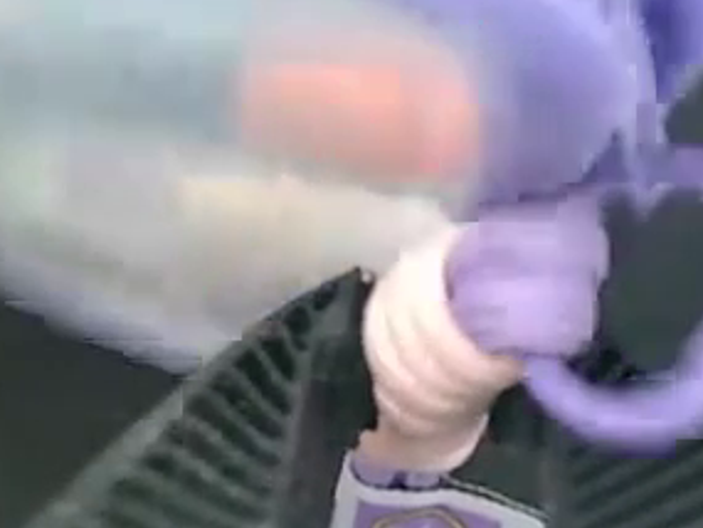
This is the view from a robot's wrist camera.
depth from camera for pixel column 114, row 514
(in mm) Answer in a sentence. Its depth is about 97 millimeters.
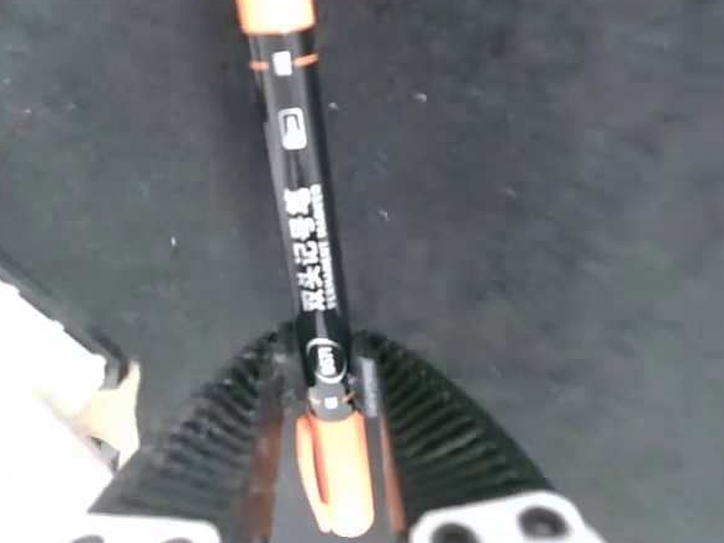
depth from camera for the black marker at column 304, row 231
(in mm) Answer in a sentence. Its depth is about 113 millimeters.
